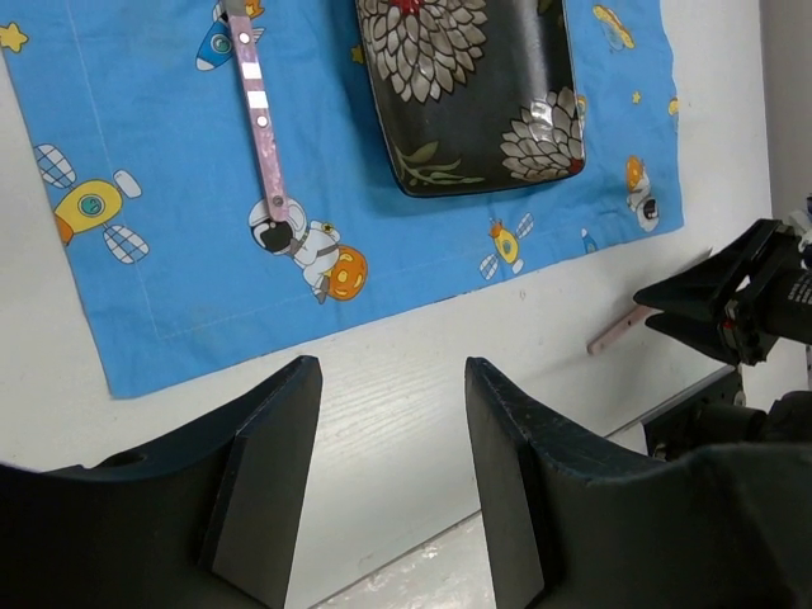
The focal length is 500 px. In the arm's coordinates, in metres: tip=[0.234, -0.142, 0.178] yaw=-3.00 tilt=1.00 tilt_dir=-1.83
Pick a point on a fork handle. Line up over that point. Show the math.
Fork handle: pixel (260, 114)
Spot straight below the gripper: (249, 338)
Offset right in the picture ≈ 0.005 m
Offset up in the picture ≈ 0.132 m
Picture right, in the arm's axes = (cos(yaw), sin(yaw)) = (cos(-3.00), sin(-3.00)) = (-0.990, -0.141)
Picture up, in the arm's axes = (-sin(yaw), cos(yaw)) = (0.141, -0.990)
Move = offset right · picture right + offset up · picture up = 0.005 · (-0.990, -0.141) + 0.132 · (0.141, -0.990) = (0.014, -0.131) m
Target = tip + move = (0.234, -0.142) + (0.014, -0.131) = (0.248, -0.273) m
Length of the move = √(0.014² + (-0.131)²) = 0.132 m
Lined up before moving (within 0.02 m)? 0.132 ≥ 0.02, so no
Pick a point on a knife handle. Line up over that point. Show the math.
Knife handle: pixel (622, 333)
Spot straight below the gripper: (249, 338)
Offset right in the picture ≈ 0.357 m
Offset up in the picture ≈ -0.007 m
Picture right, in the arm's axes = (cos(yaw), sin(yaw)) = (cos(-3.00), sin(-3.00)) = (-0.990, -0.141)
Picture up, in the arm's axes = (-sin(yaw), cos(yaw)) = (0.141, -0.990)
Move = offset right · picture right + offset up · picture up = 0.357 · (-0.990, -0.141) + (-0.007) · (0.141, -0.990) = (-0.354, -0.043) m
Target = tip + move = (0.234, -0.142) + (-0.354, -0.043) = (-0.120, -0.185) m
Length of the move = √((-0.354)² + (-0.043)²) = 0.357 m
Lined up before moving (within 0.02 m)? 0.357 ≥ 0.02, so no
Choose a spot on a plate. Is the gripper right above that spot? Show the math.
Plate: pixel (470, 89)
Spot straight below the gripper: (249, 338)
Offset right in the picture ≈ 0.158 m
Offset up in the picture ≈ 0.180 m
Picture right, in the arm's axes = (cos(yaw), sin(yaw)) = (cos(-3.00), sin(-3.00)) = (-0.990, -0.141)
Picture up, in the arm's axes = (-sin(yaw), cos(yaw)) = (0.141, -0.990)
Move = offset right · picture right + offset up · picture up = 0.158 · (-0.990, -0.141) + 0.180 · (0.141, -0.990) = (-0.131, -0.200) m
Target = tip + move = (0.234, -0.142) + (-0.131, -0.200) = (0.103, -0.342) m
Length of the move = √((-0.131)² + (-0.200)²) = 0.239 m
Lined up (within 0.02 m)? 0.239 ≥ 0.02, so no
